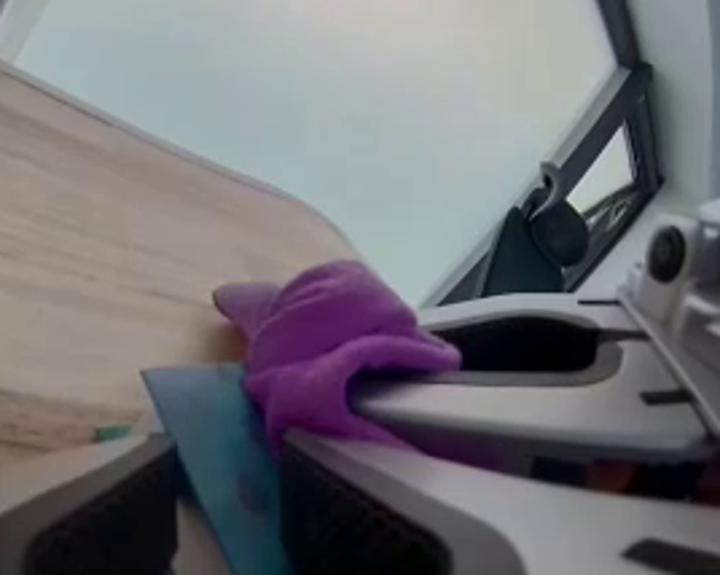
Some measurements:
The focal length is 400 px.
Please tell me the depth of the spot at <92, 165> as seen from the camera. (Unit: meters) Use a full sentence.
Relative to the camera, the spot at <92, 165> sits at a depth of 0.225 metres.

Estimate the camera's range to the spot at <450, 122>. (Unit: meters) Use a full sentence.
From where the picture was taken, the spot at <450, 122> is about 1.073 metres away.

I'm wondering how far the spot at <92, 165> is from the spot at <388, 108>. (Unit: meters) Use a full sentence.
The actual distance between the spot at <388, 108> and the spot at <92, 165> is close to 0.840 metres.

